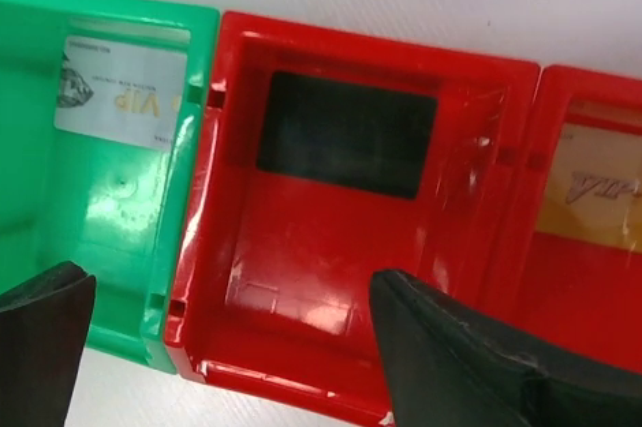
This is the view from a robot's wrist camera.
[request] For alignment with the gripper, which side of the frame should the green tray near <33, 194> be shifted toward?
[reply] right
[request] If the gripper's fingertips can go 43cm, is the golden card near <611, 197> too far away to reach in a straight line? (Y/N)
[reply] N
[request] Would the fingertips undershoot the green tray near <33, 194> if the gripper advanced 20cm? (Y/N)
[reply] N
